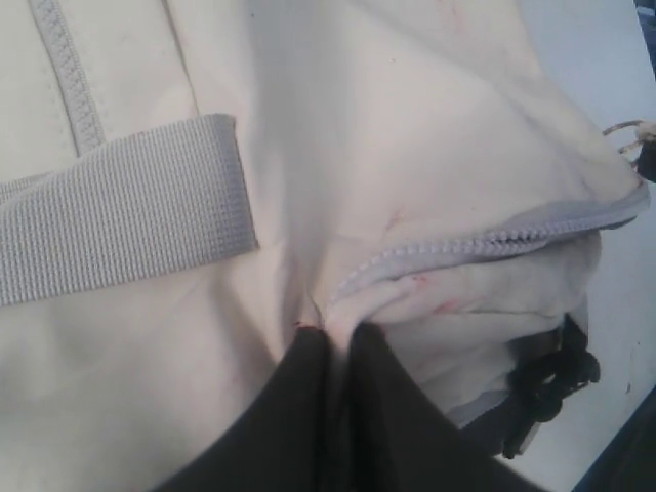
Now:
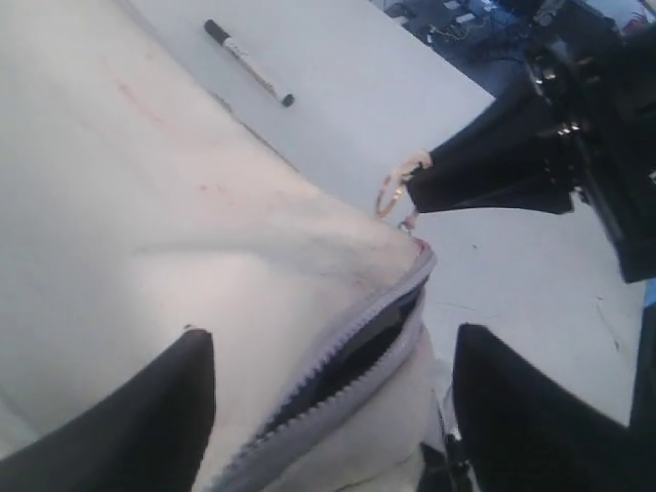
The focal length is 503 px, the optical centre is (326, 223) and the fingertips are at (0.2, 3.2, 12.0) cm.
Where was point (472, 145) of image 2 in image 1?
out of view
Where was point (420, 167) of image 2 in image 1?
[655, 139]
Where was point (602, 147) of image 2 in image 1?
out of view
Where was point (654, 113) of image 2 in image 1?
out of view
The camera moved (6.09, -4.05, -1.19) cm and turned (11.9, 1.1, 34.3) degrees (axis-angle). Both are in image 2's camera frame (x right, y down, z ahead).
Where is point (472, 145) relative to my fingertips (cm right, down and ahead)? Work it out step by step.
In image 1: out of view, so can't triangulate
Depth ≈ 22.6 cm
Right of the camera = (x - centre x) * depth / focal length = (472 - 326) * 22.6 / 503 = 6.6 cm
Down from the camera = (y - centre y) * depth / focal length = (145 - 223) * 22.6 / 503 = -3.5 cm
Offset = (right, down, depth) - fingertips = (6.6, -3.5, 22.6) - (0.2, 3.2, 12.0) = (6.4, -6.7, 10.6) cm
Between the fingers? no
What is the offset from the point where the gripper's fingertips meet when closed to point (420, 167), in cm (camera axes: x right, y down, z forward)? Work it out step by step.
In image 1: (655, 139)
Lens distortion: small
With the camera's turn undone = (655, 139) rotated by (-11.9, -1.1, -34.3) degrees = (558, 81)
Parallax in x = 558 - 420 = 138 px
Pixels from centre = 558 - 326 = 232 px
Depth = (focal length * move right - pixels from centre * move ahead) / parallax = (503 * 6.09 - 232 * (-1.19)) / 138 = (3063.27 - (-276.08)) / 138 = 3339.35 / 138 = 24.2 cm
Right of the camera = (x - centre x) * depth / focal length = (420 - 326) * 24.2 / 503 = 4.5 cm
Down from the camera = (y - centre y) * depth / focal length = (167 - 223) * 24.2 / 503 = -2.7 cm
Offset = (right, down, depth) - fingertips = (4.5, -2.7, 24.2) - (0.2, 3.2, 12.0) = (4.3, -5.9, 12.2) cm
Between the fingers? no
